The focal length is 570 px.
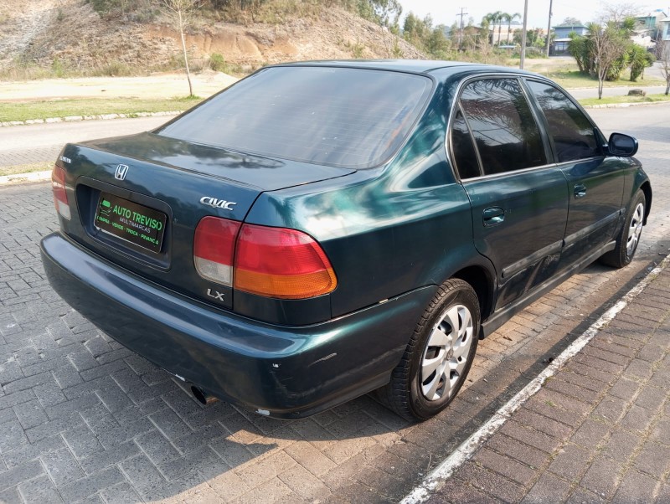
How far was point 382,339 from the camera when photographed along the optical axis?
8.03 ft

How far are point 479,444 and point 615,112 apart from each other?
75.5 ft

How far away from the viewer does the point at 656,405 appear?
3033 mm

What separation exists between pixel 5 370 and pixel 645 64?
52.9 meters

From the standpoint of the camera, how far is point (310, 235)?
215cm

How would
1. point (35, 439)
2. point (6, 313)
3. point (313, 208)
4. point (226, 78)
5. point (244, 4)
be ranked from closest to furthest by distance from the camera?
1. point (313, 208)
2. point (35, 439)
3. point (6, 313)
4. point (226, 78)
5. point (244, 4)

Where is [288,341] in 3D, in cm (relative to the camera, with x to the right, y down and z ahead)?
(-17, 33, 215)

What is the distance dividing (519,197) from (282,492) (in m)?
1.97

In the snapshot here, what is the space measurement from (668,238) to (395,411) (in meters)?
4.97

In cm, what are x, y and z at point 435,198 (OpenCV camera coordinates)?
(46, -25, 265)

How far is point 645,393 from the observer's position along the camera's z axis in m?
3.14

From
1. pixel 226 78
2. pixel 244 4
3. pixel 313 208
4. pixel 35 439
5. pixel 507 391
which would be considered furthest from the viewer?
pixel 244 4

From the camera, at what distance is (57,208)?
10.4 feet

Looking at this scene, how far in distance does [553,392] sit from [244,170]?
6.73 feet

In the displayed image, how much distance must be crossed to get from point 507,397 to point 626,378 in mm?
709

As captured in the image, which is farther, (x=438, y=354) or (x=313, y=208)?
(x=438, y=354)

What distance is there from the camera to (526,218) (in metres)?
3.27

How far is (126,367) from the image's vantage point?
3.35 metres

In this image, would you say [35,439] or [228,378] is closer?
[228,378]

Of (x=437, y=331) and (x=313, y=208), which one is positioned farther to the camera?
(x=437, y=331)

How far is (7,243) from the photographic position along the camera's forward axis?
5.38 meters

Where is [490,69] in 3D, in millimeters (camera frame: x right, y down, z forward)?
(916, -1079, 3387)

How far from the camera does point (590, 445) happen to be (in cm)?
270
